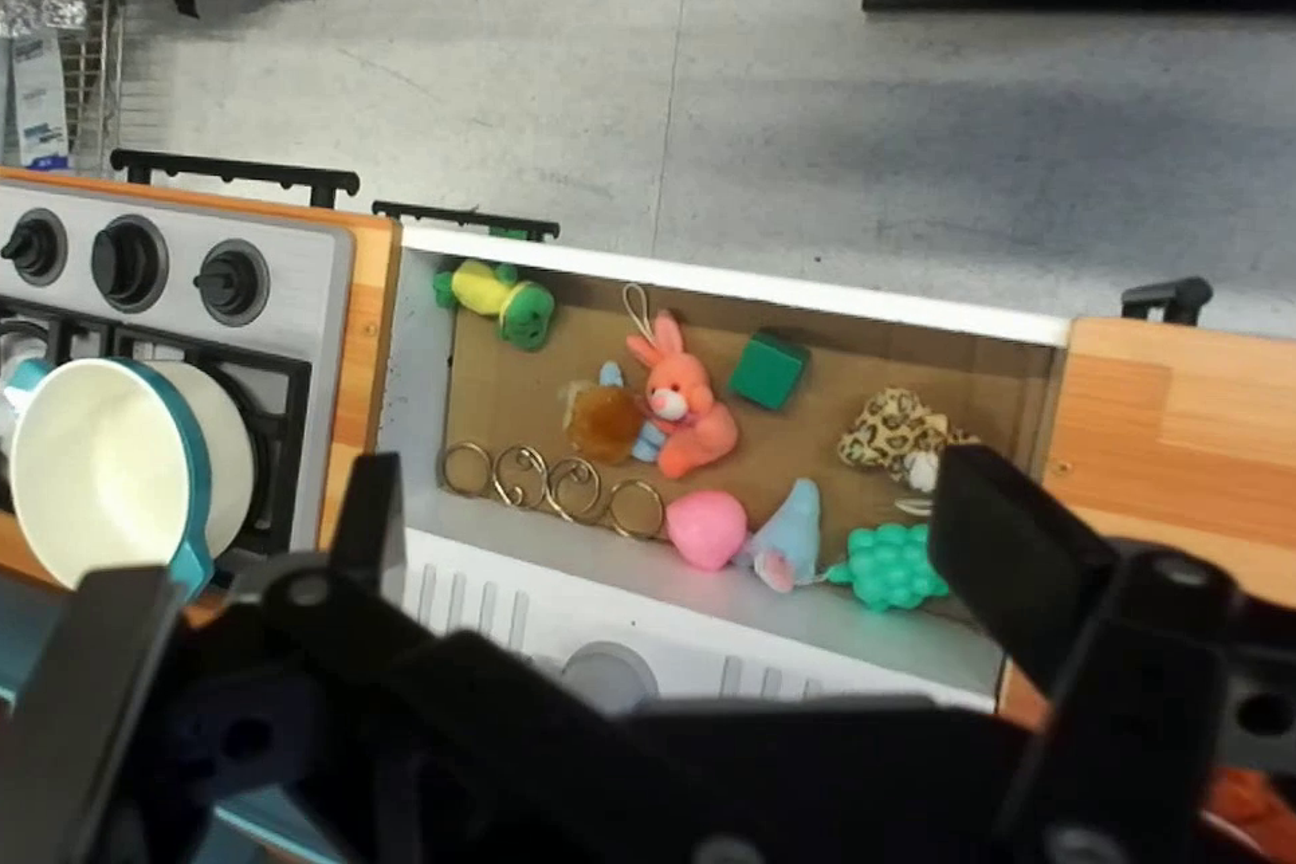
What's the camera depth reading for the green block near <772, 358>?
515 mm
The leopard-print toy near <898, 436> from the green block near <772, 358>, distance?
74 mm
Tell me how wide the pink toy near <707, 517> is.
43 mm
